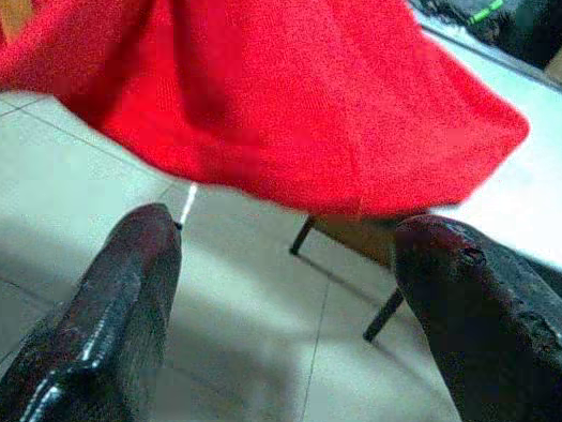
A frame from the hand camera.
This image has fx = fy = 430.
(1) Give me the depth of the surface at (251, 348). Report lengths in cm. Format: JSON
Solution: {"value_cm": 91.2}
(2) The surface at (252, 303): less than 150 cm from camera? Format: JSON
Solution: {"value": true}
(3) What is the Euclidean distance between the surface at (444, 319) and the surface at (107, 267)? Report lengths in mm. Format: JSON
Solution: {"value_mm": 64}
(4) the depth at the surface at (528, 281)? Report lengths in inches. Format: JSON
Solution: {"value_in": 2.8}
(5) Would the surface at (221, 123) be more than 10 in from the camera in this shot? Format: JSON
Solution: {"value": false}
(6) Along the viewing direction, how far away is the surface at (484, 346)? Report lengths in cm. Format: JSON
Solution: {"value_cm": 7.4}
